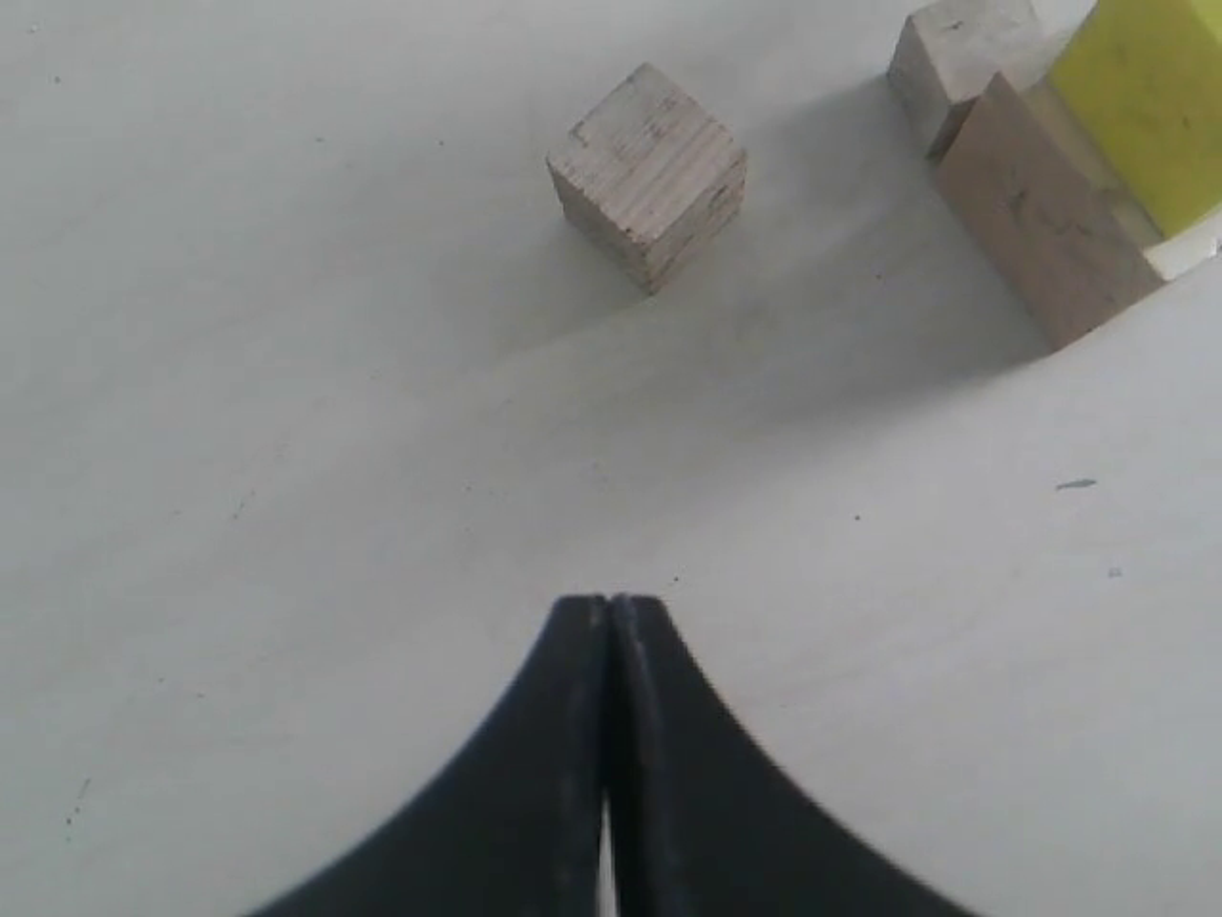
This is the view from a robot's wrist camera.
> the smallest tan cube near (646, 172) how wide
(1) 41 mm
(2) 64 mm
2
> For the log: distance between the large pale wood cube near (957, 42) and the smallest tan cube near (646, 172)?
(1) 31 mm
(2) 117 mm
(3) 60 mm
2
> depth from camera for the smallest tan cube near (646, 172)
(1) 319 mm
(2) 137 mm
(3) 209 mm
1
